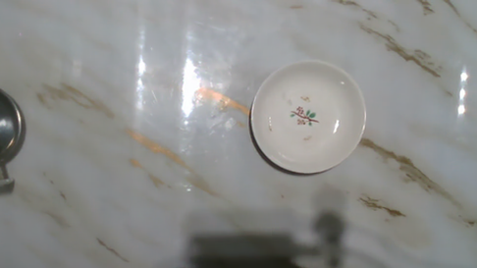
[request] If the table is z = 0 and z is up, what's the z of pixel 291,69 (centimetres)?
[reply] Measured up from the table, pixel 291,69 is at 1.6 centimetres.
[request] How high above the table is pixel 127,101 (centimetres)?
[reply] Pixel 127,101 is 0.0 centimetres above the table.
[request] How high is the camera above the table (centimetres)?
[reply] The camera is 42.6 centimetres above the table.
